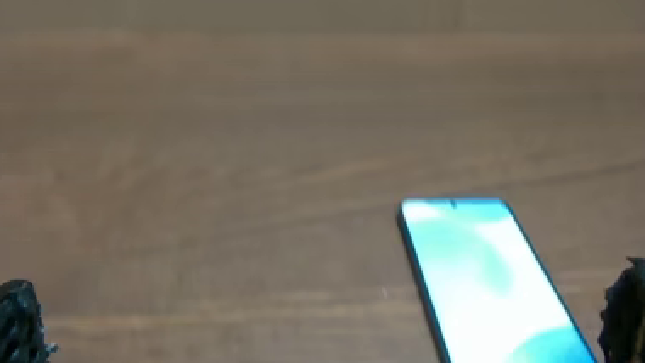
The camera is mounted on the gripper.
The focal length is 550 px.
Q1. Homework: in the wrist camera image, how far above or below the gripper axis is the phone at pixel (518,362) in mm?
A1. Down 153 millimetres.

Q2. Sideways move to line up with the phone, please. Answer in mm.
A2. Right 102 millimetres.

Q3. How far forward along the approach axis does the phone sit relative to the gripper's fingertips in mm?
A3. 117 millimetres.

